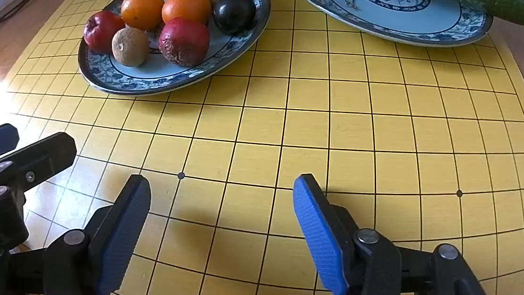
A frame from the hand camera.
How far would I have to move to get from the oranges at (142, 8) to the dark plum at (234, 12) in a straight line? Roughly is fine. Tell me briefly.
The distance is about 3 inches.

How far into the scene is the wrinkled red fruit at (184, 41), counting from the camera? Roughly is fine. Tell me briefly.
Depth: 6 inches.

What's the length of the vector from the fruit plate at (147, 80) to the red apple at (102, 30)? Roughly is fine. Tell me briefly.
My estimate is 2 inches.

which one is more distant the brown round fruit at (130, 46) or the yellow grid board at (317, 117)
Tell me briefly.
The brown round fruit sits farther back.

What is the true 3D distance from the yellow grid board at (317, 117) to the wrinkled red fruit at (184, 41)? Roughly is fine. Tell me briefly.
My estimate is 3 inches.

